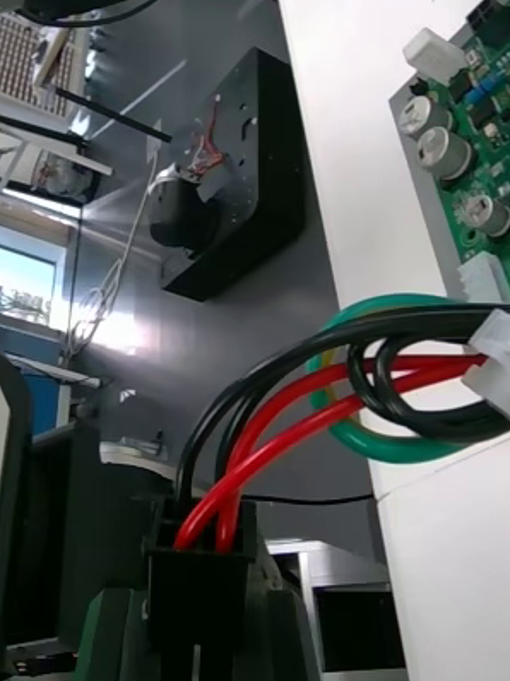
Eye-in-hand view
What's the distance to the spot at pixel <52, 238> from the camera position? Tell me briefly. 3.92 m or so.
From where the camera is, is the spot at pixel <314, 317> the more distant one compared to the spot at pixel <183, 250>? nope
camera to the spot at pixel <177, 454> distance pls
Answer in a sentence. It's 2.23 m away.
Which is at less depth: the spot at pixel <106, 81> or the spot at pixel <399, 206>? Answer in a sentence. The spot at pixel <399, 206> is closer.
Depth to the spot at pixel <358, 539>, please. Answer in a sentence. I'd estimate 1.46 m.
